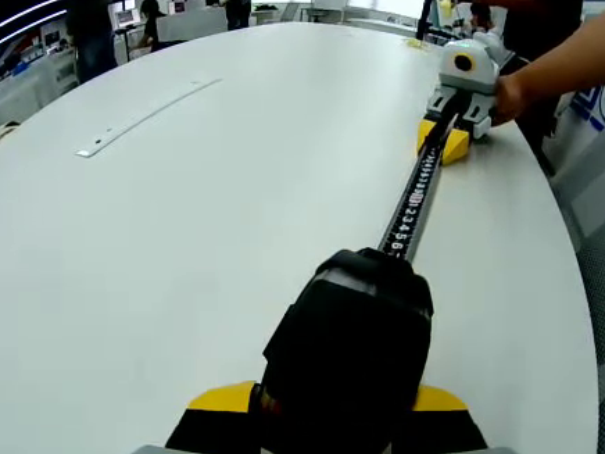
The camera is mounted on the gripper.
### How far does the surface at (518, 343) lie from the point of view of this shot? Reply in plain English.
The surface at (518, 343) sits 14.4 centimeters from the camera.

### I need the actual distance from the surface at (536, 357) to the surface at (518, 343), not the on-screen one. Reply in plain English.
Between the surface at (536, 357) and the surface at (518, 343), the distance is 1.9 centimeters.

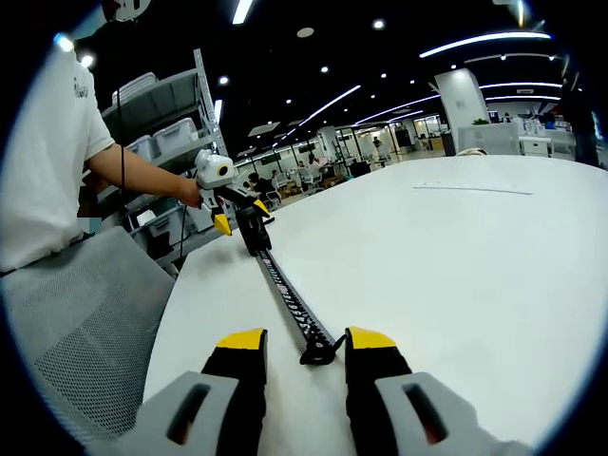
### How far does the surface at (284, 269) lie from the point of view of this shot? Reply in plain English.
The surface at (284, 269) sits 26.8 centimeters from the camera.

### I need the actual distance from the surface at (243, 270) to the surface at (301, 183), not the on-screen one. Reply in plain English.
Between the surface at (243, 270) and the surface at (301, 183), the distance is 519.9 centimeters.

